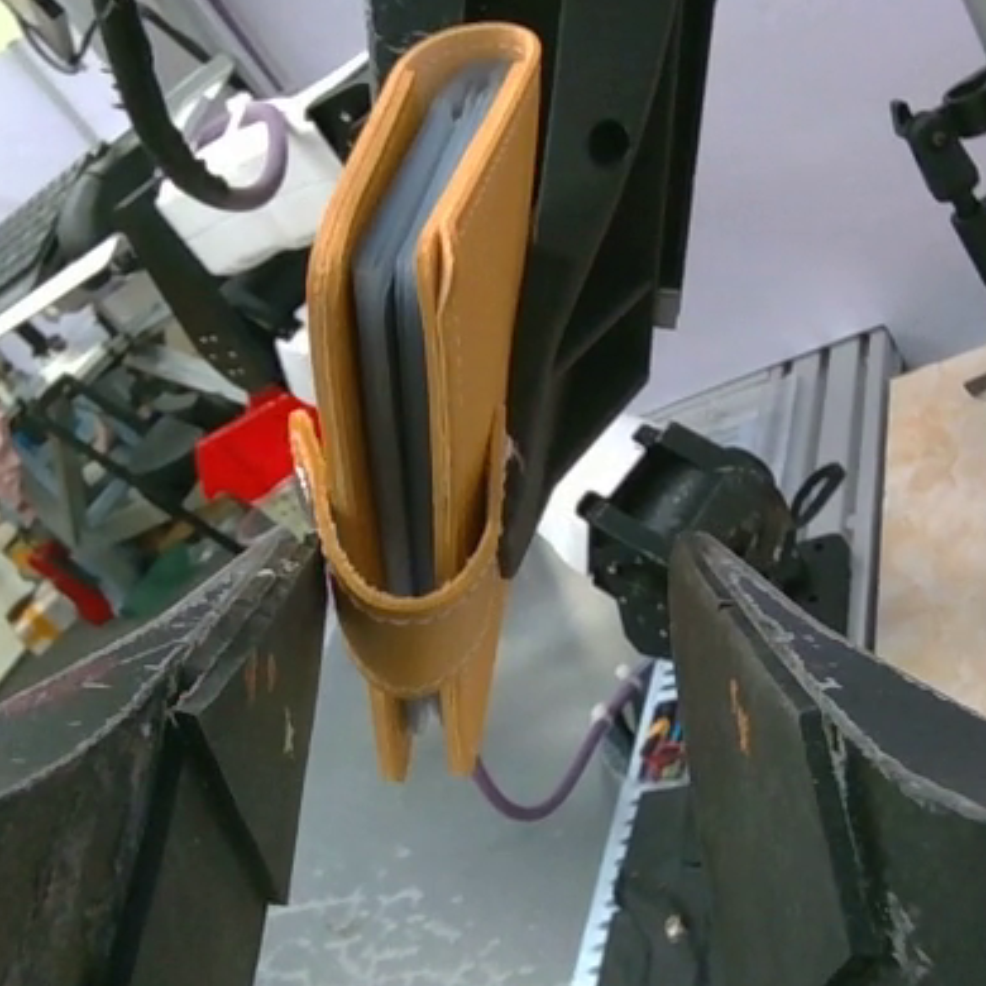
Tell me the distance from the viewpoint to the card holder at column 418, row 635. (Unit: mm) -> Maybe 151 mm.
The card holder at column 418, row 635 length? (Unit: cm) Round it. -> Roughly 12 cm at its longest.
